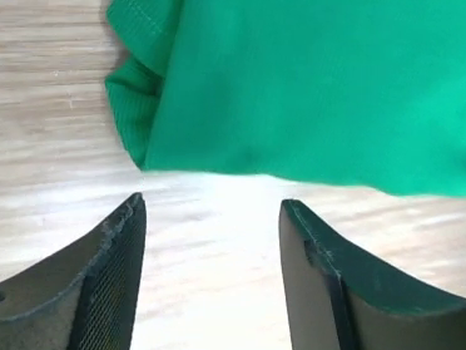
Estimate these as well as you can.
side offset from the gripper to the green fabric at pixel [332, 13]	4.3 centimetres to the right
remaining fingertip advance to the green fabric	7.3 centimetres
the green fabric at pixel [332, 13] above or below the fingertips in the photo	above
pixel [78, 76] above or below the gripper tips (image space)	above
